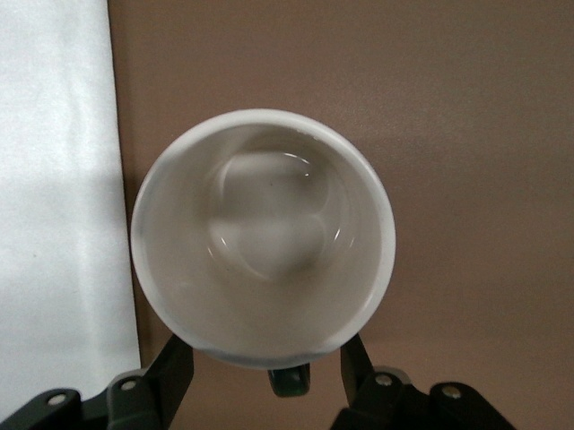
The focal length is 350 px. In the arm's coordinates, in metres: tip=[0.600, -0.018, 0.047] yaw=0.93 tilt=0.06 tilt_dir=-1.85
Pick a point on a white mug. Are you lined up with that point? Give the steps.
White mug: pixel (264, 224)
Spot straight below the gripper: (275, 300)
Gap right in the picture: about -0.006 m
Gap up in the picture: about 0.048 m
Picture right, in the arm's axes = (cos(yaw), sin(yaw)) = (cos(0.93), sin(0.93)) = (0.598, 0.802)
Picture up, in the arm's axes = (-sin(yaw), cos(yaw)) = (-0.802, 0.598)
Move = gap right * picture right + gap up * picture up = -0.006 * (0.598, 0.802) + 0.048 * (-0.802, 0.598) = (-0.042, 0.024) m
Target = tip + move = (0.600, -0.018) + (-0.042, 0.024) = (0.558, 0.006) m
Distance to move = sqrt((-0.042)^2 + 0.024^2) = 0.048 m
Lined up (within 0.02 m)? 0.048 >= 0.02, so no
